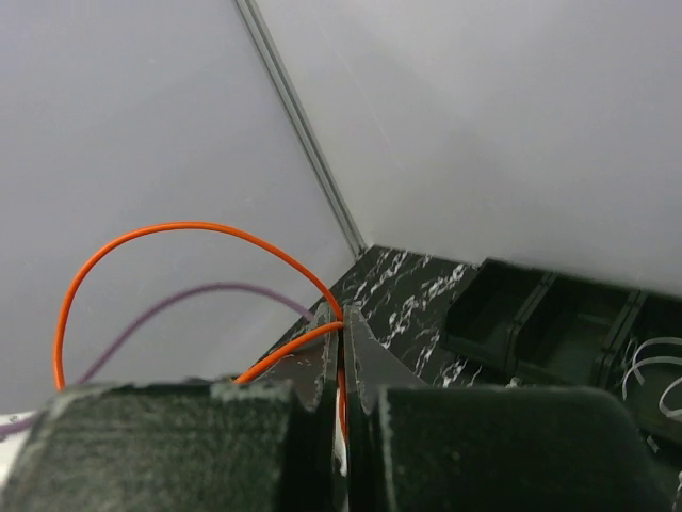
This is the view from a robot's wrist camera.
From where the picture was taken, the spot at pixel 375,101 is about 0.750 metres away.
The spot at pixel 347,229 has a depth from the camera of 1.073 metres.
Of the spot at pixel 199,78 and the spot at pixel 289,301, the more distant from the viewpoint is the spot at pixel 289,301.
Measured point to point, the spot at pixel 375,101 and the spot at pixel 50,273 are 0.623 metres apart.
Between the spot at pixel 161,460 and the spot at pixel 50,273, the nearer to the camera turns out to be the spot at pixel 161,460.
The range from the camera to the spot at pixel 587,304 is 0.642 metres.
